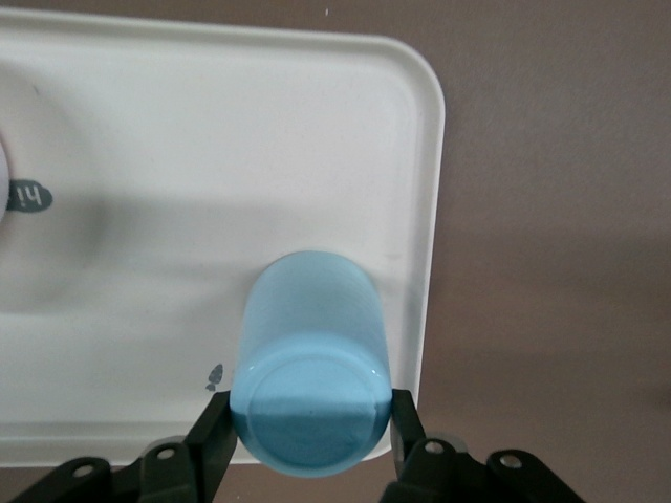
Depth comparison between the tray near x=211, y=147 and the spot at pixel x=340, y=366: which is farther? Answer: The tray near x=211, y=147
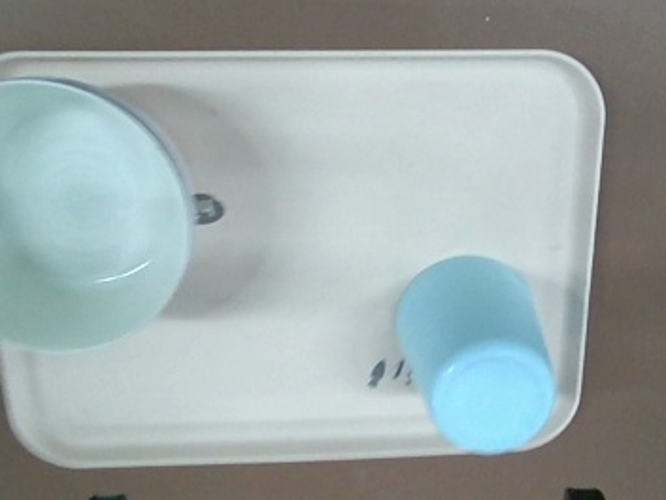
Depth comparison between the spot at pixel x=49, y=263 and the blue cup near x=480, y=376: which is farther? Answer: The spot at pixel x=49, y=263
